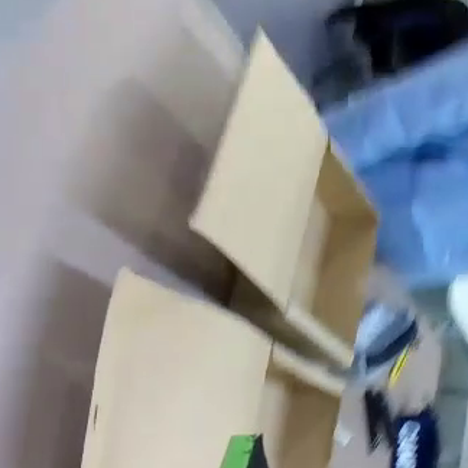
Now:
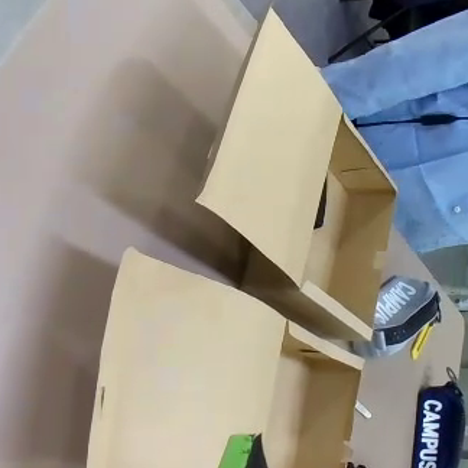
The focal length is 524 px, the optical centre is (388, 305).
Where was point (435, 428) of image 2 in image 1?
[410, 454]
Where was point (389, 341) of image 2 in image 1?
[368, 367]
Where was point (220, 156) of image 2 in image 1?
[214, 181]
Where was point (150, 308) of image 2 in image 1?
[143, 328]
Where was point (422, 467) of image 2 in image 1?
out of view
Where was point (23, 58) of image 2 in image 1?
[24, 75]
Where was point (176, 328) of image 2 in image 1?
[168, 348]
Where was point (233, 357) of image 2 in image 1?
[221, 378]
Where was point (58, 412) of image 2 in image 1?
[48, 428]
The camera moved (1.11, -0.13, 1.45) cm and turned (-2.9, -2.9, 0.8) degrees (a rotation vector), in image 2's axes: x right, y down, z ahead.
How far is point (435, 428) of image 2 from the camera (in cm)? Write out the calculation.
Same point in image 1: (410, 454)
Lens distortion: small
Corrected for the turn = (410, 454) rotated by (2.9, 2.9, -0.8) degrees = (438, 426)
Parallax in x = 438 − 435 = 3 px, too small to triangulate
Estimated depth ≈ 108.0 cm
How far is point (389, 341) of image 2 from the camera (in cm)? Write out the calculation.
Same point in image 1: (368, 367)
Lens distortion: small
Corrected for the turn = (368, 367) rotated by (2.9, 2.9, -0.8) degrees = (395, 340)
Parallax in x = 395 − 389 = 6 px, too small to triangulate
Estimated depth ≈ 83.1 cm
